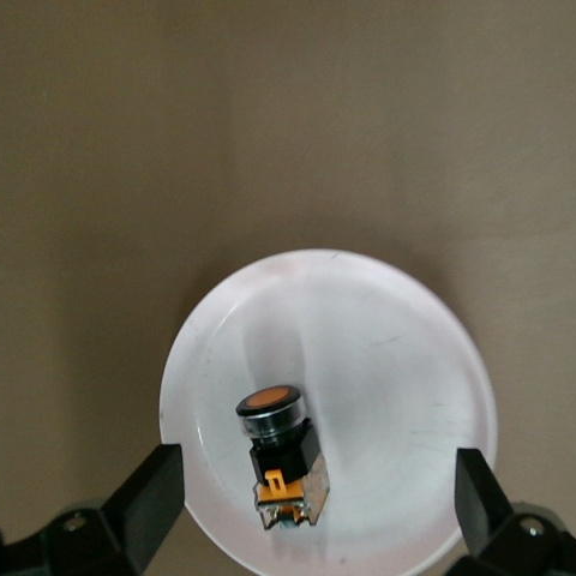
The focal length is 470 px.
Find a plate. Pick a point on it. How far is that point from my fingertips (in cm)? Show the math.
Where the fingertips would meet: at (324, 459), depth ≈ 16.4 cm
Plate: at (334, 323), depth ≈ 26.0 cm
Forward = object depth - fingertip depth = 26.0 - 16.4 = 9.6 cm
Right of the fingertips ≈ -0.1 cm
Down from the fingertips ≈ -4.1 cm
Distance = √(forward² + right² + down²) = √(9.6² + (-0.1)² + (-4.1)²) = 10.4 cm
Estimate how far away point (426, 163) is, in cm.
25.2
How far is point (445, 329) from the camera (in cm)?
24.1
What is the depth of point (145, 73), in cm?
28.0
